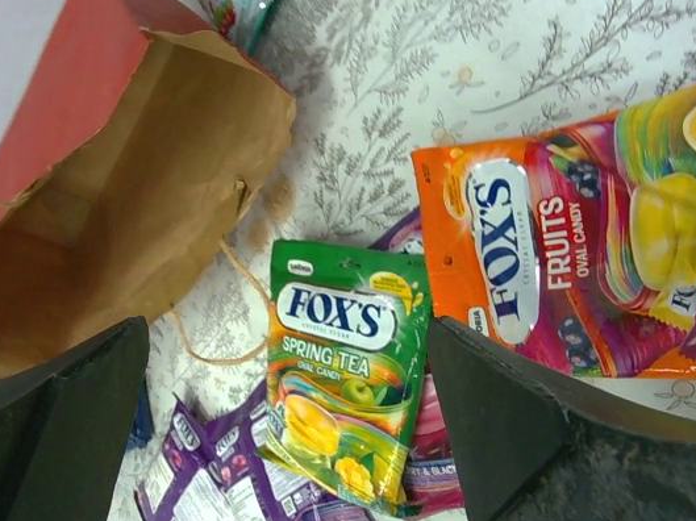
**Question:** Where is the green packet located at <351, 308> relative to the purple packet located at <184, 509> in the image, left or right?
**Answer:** right

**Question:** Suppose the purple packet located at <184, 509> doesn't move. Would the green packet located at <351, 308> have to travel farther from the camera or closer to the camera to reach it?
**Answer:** farther

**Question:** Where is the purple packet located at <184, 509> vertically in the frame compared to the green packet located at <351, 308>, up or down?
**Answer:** down

